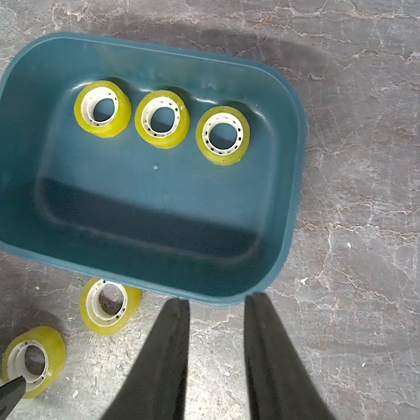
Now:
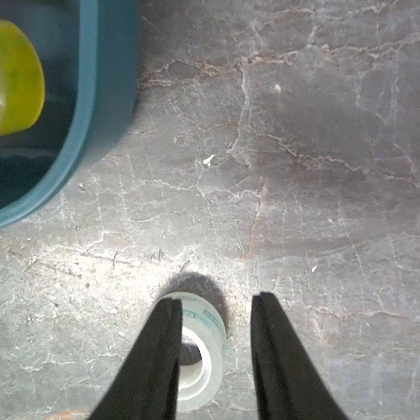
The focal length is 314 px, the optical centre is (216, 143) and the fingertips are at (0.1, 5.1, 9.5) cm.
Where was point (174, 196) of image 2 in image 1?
[279, 299]
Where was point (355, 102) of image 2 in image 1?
[393, 262]
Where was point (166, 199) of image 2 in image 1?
[274, 300]
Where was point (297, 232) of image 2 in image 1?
[355, 338]
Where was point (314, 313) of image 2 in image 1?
[362, 396]
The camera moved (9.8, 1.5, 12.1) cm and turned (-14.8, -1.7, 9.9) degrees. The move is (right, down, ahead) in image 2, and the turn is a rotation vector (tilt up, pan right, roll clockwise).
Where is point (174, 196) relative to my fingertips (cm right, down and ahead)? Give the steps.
Same point in image 1: (279, 299)
Lens distortion: small
Without the rotation = (279, 299) rotated by (14.8, 1.7, -9.9) degrees = (301, 196)
Parallax in x = 301 - 174 = 127 px
Pixels from centre = 301 - 216 = 85 px
Depth = (focal length × move right - pixels from centre × move ahead) / parallax = (314 × 9.8 - 85 × 12.1) / 127 = (3077.2 - 1028.5) / 127 = 2048.7 / 127 = 16.1 cm
Right of the camera ≈ -2.2 cm
Down from the camera ≈ 2.5 cm
From the fingertips = (right, down, depth) - fingertips = (-2.2, 2.5, 16.1) - (0.1, 5.1, 9.5) = (-2.3, -2.6, 6.6) cm
Between the fingers? no
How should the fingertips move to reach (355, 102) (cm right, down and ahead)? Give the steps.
Same point in image 1: (393, 262)
Lens distortion: small
Without the rotation = (393, 262) rotated by (14.8, 1.7, -9.9) degrees = (407, 146)
Parallax in x = 407 - 355 = 52 px
Pixels from centre = 407 - 216 = 191 px
Depth = (focal length × move right - pixels from centre × move ahead) / parallax = (314 × 9.8 - 191 × 12.1) / 52 = (3077.2 - 2311.1) / 52 = 766.1 / 52 = 14.7 cm
Right of the camera = (x - centre x) × depth / focal length = (355 - 216) × 14.7 / 314 = 6.5 cm
Down from the camera = (y - centre y) × depth / focal length = (102 - 143) × 14.7 / 314 = -1.9 cm
From the fingertips = (right, down, depth) - fingertips = (6.5, -1.9, 14.7) - (0.1, 5.1, 9.5) = (6.4, -7.0, 5.2) cm
Between the fingers? no
